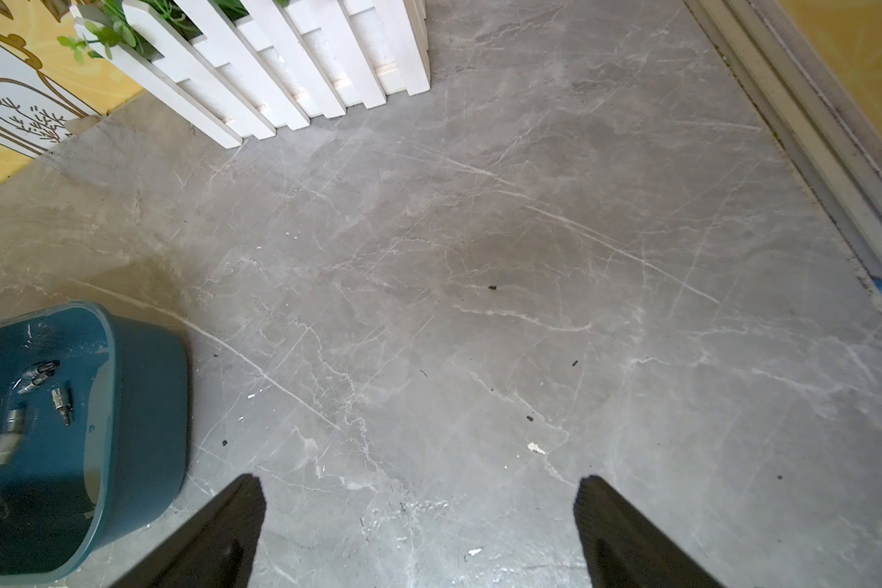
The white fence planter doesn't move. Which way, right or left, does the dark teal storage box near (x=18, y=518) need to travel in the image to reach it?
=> right
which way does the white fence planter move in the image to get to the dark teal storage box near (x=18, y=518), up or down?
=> down
